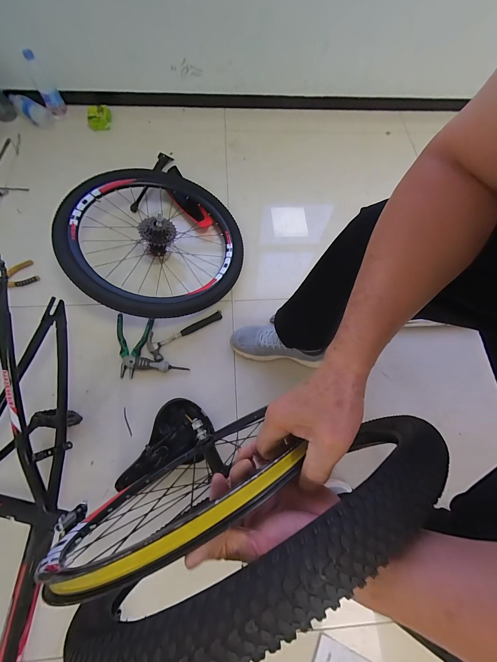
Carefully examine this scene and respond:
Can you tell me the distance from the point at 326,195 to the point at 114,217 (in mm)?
1033

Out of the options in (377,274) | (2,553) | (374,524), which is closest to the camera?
(374,524)

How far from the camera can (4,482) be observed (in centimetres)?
60.8

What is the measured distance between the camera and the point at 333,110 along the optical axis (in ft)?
3.559

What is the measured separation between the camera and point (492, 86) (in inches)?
8.36

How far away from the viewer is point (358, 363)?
25.2 centimetres

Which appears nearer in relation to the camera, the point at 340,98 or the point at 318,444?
the point at 318,444

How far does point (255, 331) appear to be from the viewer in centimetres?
75.6

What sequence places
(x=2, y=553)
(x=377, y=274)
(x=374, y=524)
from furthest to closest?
(x=2, y=553)
(x=377, y=274)
(x=374, y=524)

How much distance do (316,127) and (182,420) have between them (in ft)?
3.992

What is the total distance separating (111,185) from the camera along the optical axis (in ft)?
2.572

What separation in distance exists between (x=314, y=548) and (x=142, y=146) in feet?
4.169

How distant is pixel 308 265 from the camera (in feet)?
2.906

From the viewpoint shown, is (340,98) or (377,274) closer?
(377,274)

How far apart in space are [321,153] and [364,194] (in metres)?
0.365

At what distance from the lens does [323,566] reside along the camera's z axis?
0.604ft

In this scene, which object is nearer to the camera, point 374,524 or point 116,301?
point 374,524

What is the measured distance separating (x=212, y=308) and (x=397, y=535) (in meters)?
0.682

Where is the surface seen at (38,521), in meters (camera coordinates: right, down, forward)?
(-0.358, 0.326, 0.461)

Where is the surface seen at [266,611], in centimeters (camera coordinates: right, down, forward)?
(1.1, 18.0, 17.4)

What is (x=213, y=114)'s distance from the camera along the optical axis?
106.3 centimetres

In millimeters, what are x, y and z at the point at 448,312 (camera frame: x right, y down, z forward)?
(269, -25, 364)

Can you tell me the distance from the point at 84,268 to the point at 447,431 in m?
1.050
